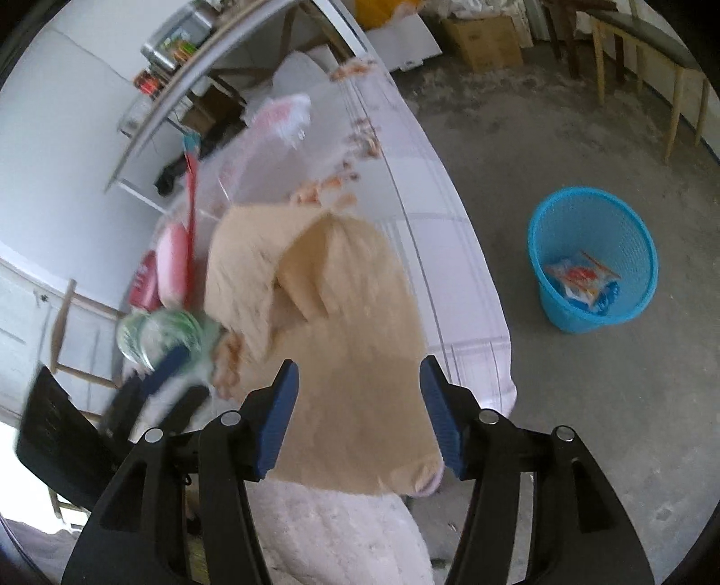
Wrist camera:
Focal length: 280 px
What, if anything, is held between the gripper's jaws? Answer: The jaws are open and do not appear to be gripping anything, though a tan cloth lies in front of them.
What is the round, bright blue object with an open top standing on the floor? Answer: A plastic basket
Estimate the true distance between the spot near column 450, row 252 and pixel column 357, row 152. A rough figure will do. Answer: ~0.13 m
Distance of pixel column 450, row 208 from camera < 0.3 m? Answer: yes
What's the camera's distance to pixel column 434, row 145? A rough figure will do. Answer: ~0.84 m
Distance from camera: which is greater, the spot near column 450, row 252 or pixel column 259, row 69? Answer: pixel column 259, row 69
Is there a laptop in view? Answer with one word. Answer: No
